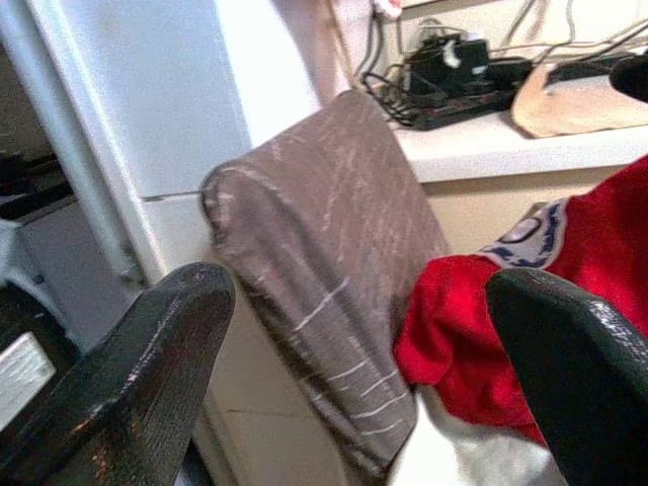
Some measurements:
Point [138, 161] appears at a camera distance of 368 mm.
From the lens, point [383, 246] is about 372 mm away.
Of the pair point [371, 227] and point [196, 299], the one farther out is point [371, 227].
